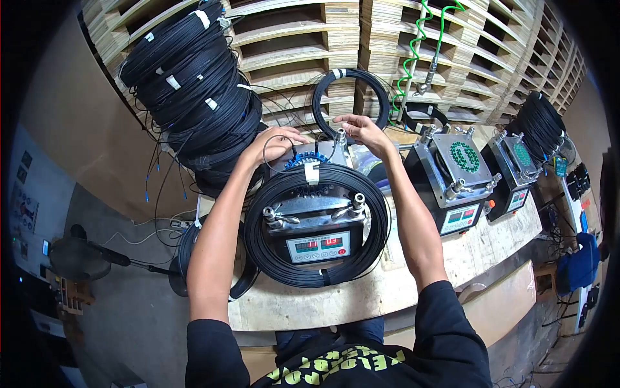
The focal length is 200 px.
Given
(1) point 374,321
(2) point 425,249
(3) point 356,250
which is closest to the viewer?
(2) point 425,249

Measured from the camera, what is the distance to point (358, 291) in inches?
21.86

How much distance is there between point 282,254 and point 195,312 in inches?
11.04

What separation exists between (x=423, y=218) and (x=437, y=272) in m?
0.11

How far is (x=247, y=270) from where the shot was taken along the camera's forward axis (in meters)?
0.55

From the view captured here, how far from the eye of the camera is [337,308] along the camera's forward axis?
535mm

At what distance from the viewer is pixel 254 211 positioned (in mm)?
376

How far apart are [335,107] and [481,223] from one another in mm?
842

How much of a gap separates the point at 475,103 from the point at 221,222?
1.40 meters

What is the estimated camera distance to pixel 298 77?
27.74 inches

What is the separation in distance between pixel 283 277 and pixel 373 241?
23.0 centimetres

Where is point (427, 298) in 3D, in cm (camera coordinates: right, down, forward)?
(18.1, 16.1, 24.5)

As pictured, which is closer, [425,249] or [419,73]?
[425,249]

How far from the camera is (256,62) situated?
58.7 centimetres

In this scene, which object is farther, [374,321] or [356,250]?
[374,321]

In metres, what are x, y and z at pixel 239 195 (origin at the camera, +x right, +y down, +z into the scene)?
(-0.132, -0.002, 0.336)

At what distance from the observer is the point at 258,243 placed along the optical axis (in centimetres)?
40.5

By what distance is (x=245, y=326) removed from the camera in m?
0.51

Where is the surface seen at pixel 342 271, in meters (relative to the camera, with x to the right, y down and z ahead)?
(0.072, 0.185, 0.463)

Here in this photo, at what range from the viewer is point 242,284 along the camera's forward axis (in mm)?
528

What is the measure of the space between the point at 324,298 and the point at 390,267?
23.1cm

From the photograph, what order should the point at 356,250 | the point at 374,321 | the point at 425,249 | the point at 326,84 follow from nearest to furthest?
the point at 425,249, the point at 356,250, the point at 374,321, the point at 326,84
